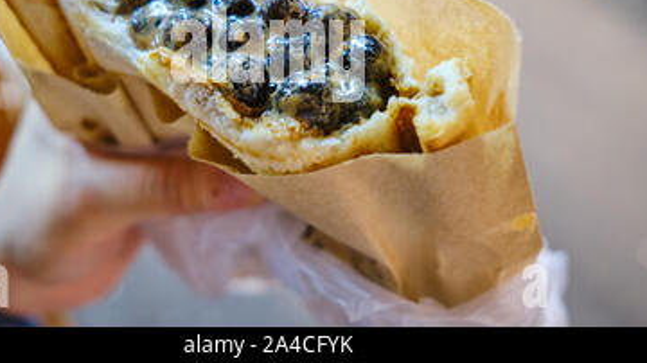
- Could you estimate how far the brown paper wrapper is from the camera? (Unit: inches)
- 8.4 inches or so.
- Range to the clear plastic bag? (Unit: inches)
- Roughly 9.9 inches.
